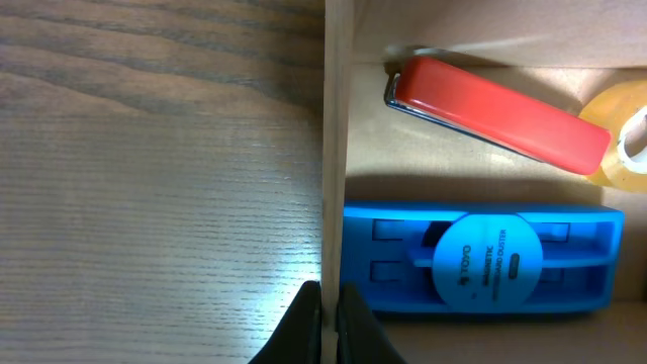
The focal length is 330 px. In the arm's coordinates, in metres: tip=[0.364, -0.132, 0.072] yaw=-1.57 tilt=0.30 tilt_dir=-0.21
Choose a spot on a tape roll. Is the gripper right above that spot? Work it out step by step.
Tape roll: at (617, 110)
Spot straight below the gripper: (314, 221)
Offset right in the image: about 0.140 m
Offset up in the image: about 0.058 m
Image right, in the arm's axes = (cos(yaw), sin(yaw)) = (cos(-1.57), sin(-1.57)) = (0.001, -1.000)
Image up, in the arm's axes = (-sin(yaw), cos(yaw)) = (1.000, 0.001)
Move = offset right * image right + offset up * image up = 0.140 * (0.001, -1.000) + 0.058 * (1.000, 0.001) = (0.058, -0.140) m
New position = tip + move = (0.364, -0.132) + (0.058, -0.140) = (0.422, -0.272) m
Length of the move = sqrt(0.058^2 + (-0.140)^2) = 0.152 m
Lined up (within 0.02 m)? 0.152 >= 0.02, so no
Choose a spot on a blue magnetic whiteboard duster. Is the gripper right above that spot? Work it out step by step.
Blue magnetic whiteboard duster: at (439, 258)
Spot straight below the gripper: (314, 221)
Offset right in the image: about 0.054 m
Offset up in the image: about -0.007 m
Image right, in the arm's axes = (cos(yaw), sin(yaw)) = (cos(-1.57), sin(-1.57)) = (0.001, -1.000)
Image up, in the arm's axes = (-sin(yaw), cos(yaw)) = (1.000, 0.001)
Move = offset right * image right + offset up * image up = 0.054 * (0.001, -1.000) + (-0.007) * (1.000, 0.001) = (-0.007, -0.054) m
New position = tip + move = (0.364, -0.132) + (-0.007, -0.054) = (0.357, -0.186) m
Length of the move = sqrt((-0.007)^2 + (-0.054)^2) = 0.054 m
Lined up (within 0.02 m)? 0.054 >= 0.02, so no
